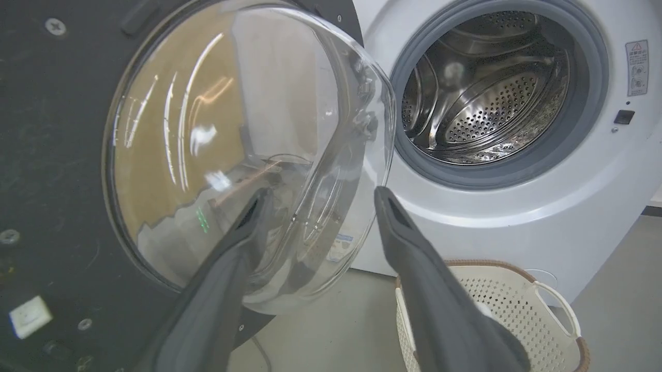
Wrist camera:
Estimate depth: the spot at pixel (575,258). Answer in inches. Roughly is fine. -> Around 19in.
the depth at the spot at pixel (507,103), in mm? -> I'd say 708mm.
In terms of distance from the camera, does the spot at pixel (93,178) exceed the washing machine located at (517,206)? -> no
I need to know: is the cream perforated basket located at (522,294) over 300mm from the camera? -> yes
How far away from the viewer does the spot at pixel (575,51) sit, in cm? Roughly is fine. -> 35cm from the camera.
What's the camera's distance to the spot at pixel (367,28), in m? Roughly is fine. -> Roughly 0.40m.
